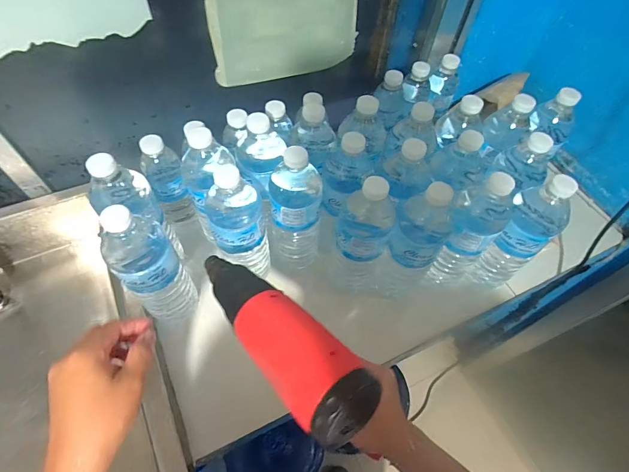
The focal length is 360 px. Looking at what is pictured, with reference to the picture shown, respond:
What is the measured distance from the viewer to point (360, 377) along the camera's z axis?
1.030ft

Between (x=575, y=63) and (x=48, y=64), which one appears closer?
(x=48, y=64)

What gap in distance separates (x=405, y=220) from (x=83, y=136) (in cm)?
48.0

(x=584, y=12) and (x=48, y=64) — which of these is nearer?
(x=48, y=64)

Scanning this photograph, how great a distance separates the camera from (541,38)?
2.473ft

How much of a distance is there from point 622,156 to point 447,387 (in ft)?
3.337

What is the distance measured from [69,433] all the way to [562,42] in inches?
38.99

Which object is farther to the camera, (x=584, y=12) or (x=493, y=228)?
(x=584, y=12)

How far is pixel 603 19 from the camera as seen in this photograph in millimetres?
669

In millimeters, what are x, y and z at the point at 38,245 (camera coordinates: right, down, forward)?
(-450, 16, 593)

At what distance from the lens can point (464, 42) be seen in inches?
27.47

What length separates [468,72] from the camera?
0.751 metres

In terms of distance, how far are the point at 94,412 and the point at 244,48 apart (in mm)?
488

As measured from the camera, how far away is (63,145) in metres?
0.531

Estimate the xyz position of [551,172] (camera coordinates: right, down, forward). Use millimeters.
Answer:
(543, -145, 833)

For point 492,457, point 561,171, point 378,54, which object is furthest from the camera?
point 492,457

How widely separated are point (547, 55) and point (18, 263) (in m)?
1.074

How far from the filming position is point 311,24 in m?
0.550

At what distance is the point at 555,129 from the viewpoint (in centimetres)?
60.2

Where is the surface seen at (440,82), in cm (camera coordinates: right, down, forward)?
(27.2, -33.2, 78.8)

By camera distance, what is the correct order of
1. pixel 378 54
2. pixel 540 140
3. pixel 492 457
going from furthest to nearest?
1. pixel 492 457
2. pixel 378 54
3. pixel 540 140

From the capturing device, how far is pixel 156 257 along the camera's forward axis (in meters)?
0.449

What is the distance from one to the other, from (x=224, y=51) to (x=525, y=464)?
5.087 ft
